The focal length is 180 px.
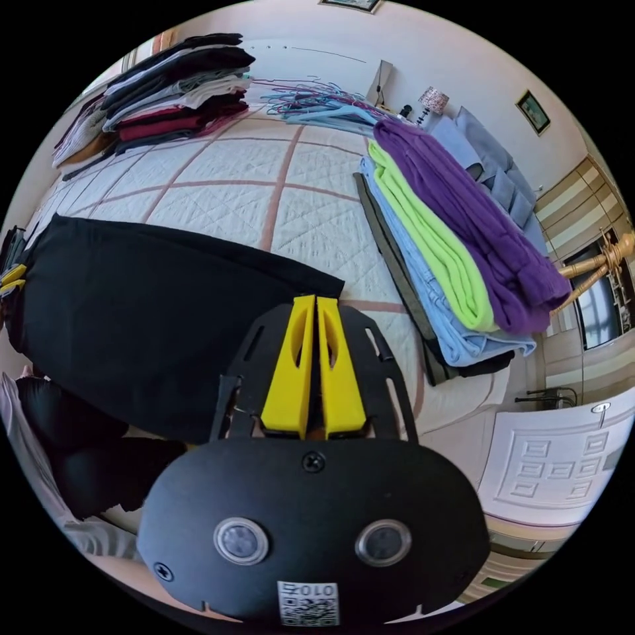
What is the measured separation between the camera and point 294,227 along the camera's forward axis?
0.205m

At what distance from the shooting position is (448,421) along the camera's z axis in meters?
0.221

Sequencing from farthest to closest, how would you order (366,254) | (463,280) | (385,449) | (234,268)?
(366,254) → (234,268) → (463,280) → (385,449)

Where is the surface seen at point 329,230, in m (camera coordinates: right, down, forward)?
(0.015, -0.120, 0.218)

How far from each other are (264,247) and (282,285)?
53 millimetres

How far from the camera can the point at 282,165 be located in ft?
0.801

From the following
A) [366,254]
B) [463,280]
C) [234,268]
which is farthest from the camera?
[366,254]

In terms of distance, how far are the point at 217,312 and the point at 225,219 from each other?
0.394 feet

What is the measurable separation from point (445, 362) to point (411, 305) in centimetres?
7.4

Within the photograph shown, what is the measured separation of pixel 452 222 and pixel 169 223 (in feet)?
1.057

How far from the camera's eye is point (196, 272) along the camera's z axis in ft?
0.531

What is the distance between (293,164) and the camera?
25.1 cm

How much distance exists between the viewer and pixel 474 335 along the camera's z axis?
0.136 metres

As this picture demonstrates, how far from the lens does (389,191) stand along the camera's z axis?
20.5cm

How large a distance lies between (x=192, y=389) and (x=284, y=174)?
0.319 meters

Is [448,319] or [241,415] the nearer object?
[241,415]

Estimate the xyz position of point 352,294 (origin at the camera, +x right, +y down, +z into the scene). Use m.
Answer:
(0.038, -0.033, 0.196)

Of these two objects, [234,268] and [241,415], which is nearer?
[241,415]

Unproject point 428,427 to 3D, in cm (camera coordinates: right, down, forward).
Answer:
(15.8, 14.7, 21.3)

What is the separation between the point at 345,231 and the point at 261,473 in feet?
0.832

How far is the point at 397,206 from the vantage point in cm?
19.4

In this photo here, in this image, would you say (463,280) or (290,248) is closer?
(463,280)

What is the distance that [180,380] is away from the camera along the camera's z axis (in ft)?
0.446
